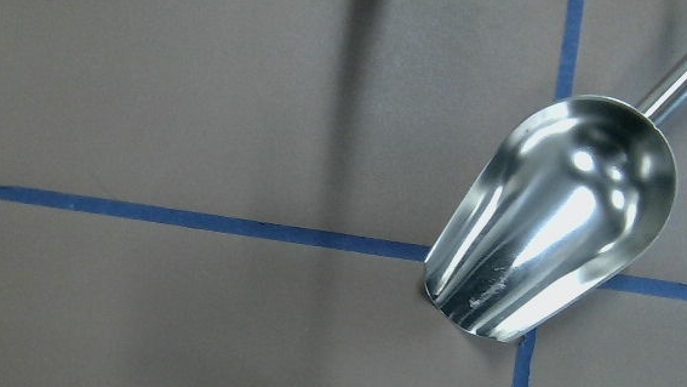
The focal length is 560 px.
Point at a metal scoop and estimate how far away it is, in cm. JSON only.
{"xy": [573, 195], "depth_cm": 32.2}
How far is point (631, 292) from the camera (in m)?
0.347
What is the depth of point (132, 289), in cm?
34.6
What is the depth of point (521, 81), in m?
0.350
